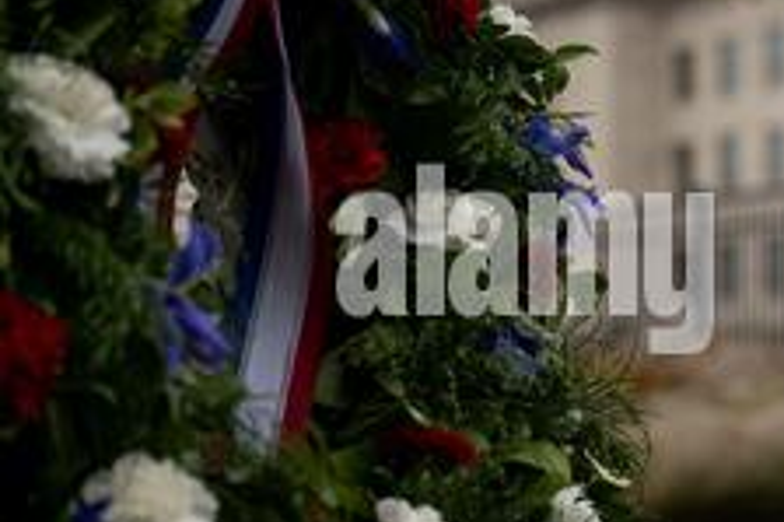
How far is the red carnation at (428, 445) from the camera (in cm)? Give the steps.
Endpoints: (388, 433), (479, 456)
True span ≈ 10.1 cm
Span in pixels = √((479 - 388)² + (456 - 433)²) = 94 px
Focal length ≈ 1890 px
Distance from the camera = focal length × true span / span in pixels = 1890 × 10.1 / 94 = 203.1 cm
